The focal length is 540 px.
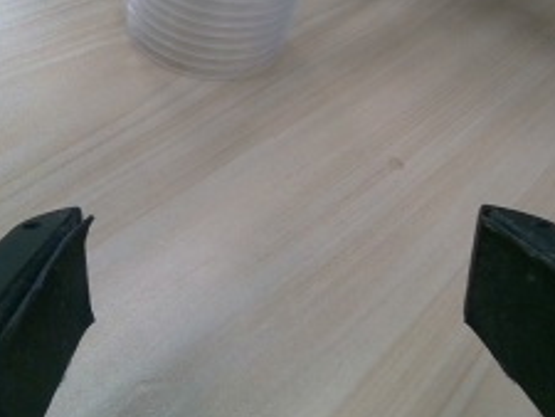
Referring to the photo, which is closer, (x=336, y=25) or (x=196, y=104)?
(x=196, y=104)

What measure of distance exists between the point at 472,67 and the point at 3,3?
21.6 centimetres

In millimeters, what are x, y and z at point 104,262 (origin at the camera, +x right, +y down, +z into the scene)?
(-52, 16, 155)

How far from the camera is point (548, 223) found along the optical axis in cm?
9.3

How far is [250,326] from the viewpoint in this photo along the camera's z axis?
6.20 inches

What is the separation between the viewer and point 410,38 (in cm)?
27.0

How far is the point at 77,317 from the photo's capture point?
91 millimetres

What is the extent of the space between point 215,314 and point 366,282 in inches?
2.05

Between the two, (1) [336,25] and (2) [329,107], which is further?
(1) [336,25]

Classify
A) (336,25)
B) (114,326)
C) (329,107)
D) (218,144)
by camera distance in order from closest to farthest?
1. (114,326)
2. (218,144)
3. (329,107)
4. (336,25)

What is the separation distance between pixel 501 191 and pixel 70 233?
18.4 cm

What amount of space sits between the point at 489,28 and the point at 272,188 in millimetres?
179

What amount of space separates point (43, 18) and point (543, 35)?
0.852 ft

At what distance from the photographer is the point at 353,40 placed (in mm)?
256

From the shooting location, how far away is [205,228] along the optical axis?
173mm

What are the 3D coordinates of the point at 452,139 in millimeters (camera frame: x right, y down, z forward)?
(73, -29, 233)

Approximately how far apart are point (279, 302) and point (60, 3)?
0.513ft

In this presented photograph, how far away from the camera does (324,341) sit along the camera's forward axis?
162mm

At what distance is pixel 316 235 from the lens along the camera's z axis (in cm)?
18.4

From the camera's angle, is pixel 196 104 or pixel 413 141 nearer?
pixel 196 104

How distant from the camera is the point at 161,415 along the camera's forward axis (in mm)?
136

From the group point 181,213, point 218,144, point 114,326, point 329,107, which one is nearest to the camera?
point 114,326

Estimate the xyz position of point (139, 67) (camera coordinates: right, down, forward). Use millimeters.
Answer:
(-55, -56, 207)
